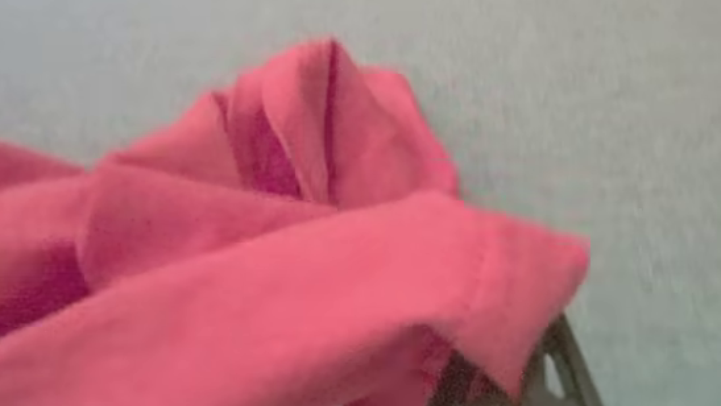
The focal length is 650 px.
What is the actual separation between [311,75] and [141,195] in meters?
0.06

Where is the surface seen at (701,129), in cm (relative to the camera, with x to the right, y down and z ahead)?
(11.9, -2.7, 21.3)

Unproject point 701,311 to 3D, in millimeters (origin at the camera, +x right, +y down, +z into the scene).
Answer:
(94, 30, 164)

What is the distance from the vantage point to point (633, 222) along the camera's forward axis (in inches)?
7.46

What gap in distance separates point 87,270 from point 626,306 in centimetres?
13.0

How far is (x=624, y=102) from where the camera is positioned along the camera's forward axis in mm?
228

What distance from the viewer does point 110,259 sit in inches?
5.45

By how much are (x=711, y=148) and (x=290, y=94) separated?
14.0 centimetres

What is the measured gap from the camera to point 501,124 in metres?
0.23

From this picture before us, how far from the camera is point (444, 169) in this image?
0.628ft

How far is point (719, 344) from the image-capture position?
15.7 cm

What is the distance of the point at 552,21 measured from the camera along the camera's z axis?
0.27m

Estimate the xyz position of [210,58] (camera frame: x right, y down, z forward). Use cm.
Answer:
(-5.7, -5.6, 28.0)

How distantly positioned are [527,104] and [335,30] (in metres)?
0.09

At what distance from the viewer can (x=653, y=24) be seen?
0.26m

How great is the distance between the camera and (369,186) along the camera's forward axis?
17.3cm

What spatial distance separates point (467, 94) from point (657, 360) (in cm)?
12.4
